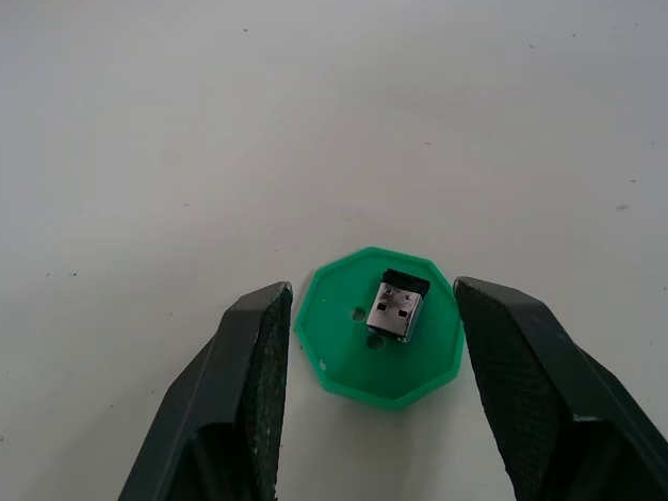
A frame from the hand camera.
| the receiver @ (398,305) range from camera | 119 mm |
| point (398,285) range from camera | 124 mm |
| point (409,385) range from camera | 110 mm |
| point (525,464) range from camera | 67 mm |
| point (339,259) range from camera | 145 mm |
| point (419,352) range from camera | 114 mm |
